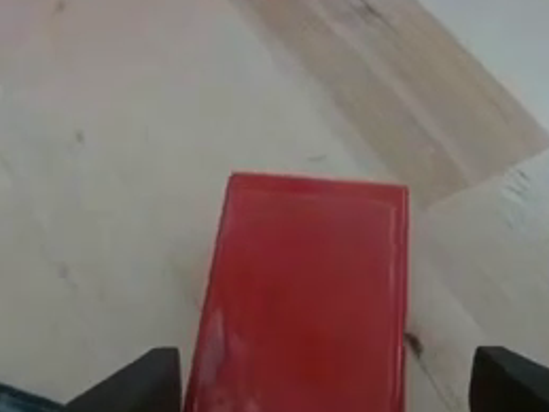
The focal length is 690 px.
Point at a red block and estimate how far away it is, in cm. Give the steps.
Location: (293, 410)
Edges: (198, 341), (403, 362)
Apparent size = sqrt((403 - 198)**2 + (362 - 341)**2) = 206 px
Real size ~ 2.9 cm
Depth = focal length * real size / apparent size = 690 * 2.9 / 206 = 9.7 cm
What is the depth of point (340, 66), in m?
0.139
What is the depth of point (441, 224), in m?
0.122
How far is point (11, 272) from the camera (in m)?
0.117
